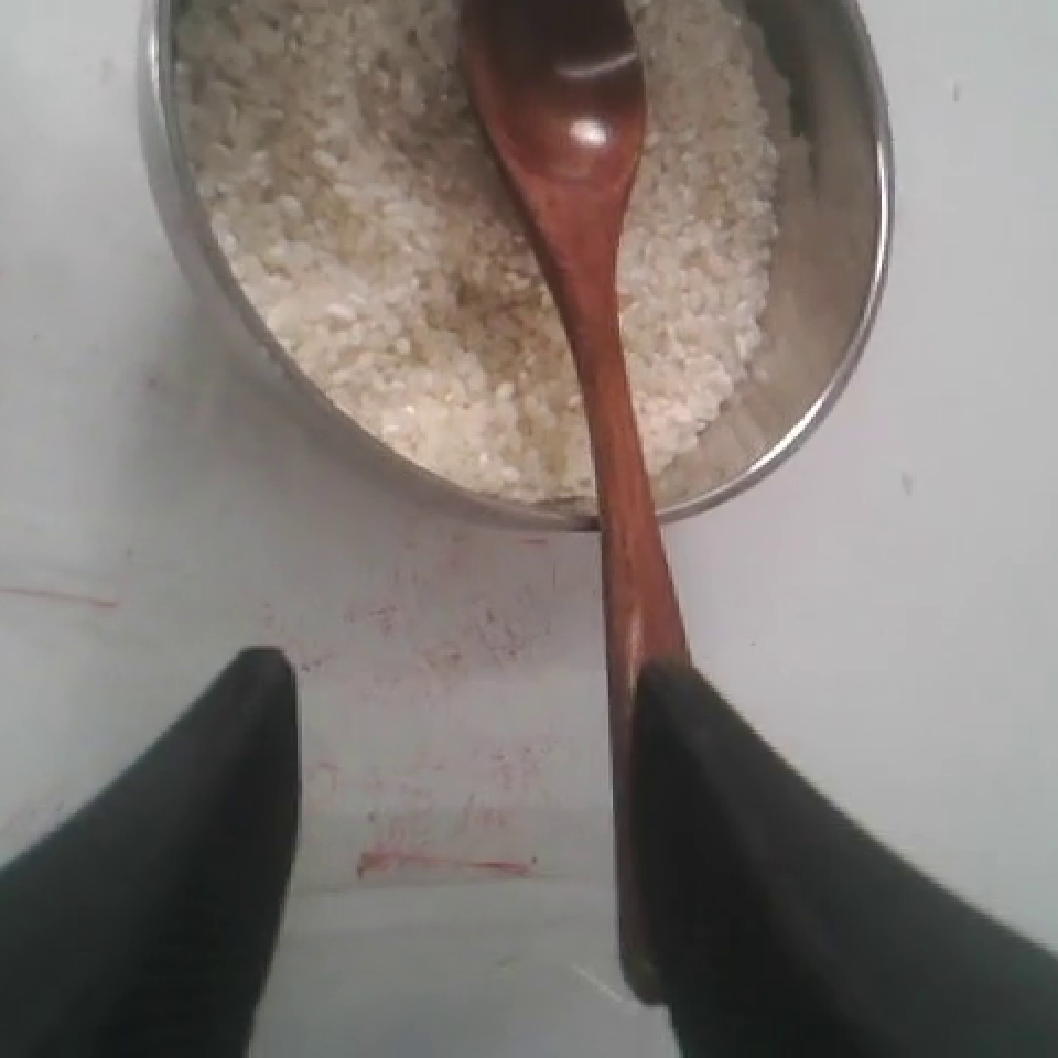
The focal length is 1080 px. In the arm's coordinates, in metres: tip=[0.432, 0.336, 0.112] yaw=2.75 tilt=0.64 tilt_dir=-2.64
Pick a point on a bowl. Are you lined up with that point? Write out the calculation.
Bowl: pixel (814, 56)
Going straight down, the gripper lands at: (242, 698)
Gap right in the image ≈ 0.096 m
Gap up in the image ≈ 0.132 m
Image right, in the arm's axes = (cos(yaw), sin(yaw)) = (cos(2.75), sin(2.75)) = (-0.924, 0.382)
Image up, in the arm's axes = (-sin(yaw), cos(yaw)) = (-0.382, -0.924)
Move = gap right × image right + gap up × image up = 0.096 × (-0.924, 0.382) + 0.132 × (-0.382, -0.924) = (-0.139, -0.085) m
New position = tip + move = (0.432, 0.336) + (-0.139, -0.085) = (0.293, 0.251) m
Distance to move = √((-0.139)² + (-0.085)²) = 0.163 m
Lined up (within 0.02 m)? 0.163 ≥ 0.02, so no
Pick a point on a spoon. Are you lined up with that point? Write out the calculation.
Spoon: pixel (554, 71)
Going straight down, the gripper lands at: (242, 698)
Gap right in the image ≈ 0.040 m
Gap up in the image ≈ 0.117 m
Image right, in the arm's axes = (cos(yaw), sin(yaw)) = (cos(2.75), sin(2.75)) = (-0.924, 0.382)
Image up, in the arm's axes = (-sin(yaw), cos(yaw)) = (-0.382, -0.924)
Move = gap right × image right + gap up × image up = 0.040 × (-0.924, 0.382) + 0.117 × (-0.382, -0.924) = (-0.082, -0.093) m
New position = tip + move = (0.432, 0.336) + (-0.082, -0.093) = (0.350, 0.243) m
Distance to move = √((-0.082)² + (-0.093)²) = 0.124 m
Lined up (within 0.02 m)? 0.124 ≥ 0.02, so no
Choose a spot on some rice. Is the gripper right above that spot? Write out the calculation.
Rice: pixel (373, 241)
Going straight down, the gripper lands at: (242, 698)
Gap right in the image ≈ 0.009 m
Gap up in the image ≈ 0.082 m
Image right, in the arm's axes = (cos(yaw), sin(yaw)) = (cos(2.75), sin(2.75)) = (-0.924, 0.382)
Image up, in the arm's axes = (-sin(yaw), cos(yaw)) = (-0.382, -0.924)
Move = gap right × image right + gap up × image up = 0.009 × (-0.924, 0.382) + 0.082 × (-0.382, -0.924) = (-0.040, -0.072) m
New position = tip + move = (0.432, 0.336) + (-0.040, -0.072) = (0.392, 0.264) m
Distance to move = √((-0.040)² + (-0.072)²) = 0.082 m
Lined up (within 0.02 m)? 0.082 ≥ 0.02, so no
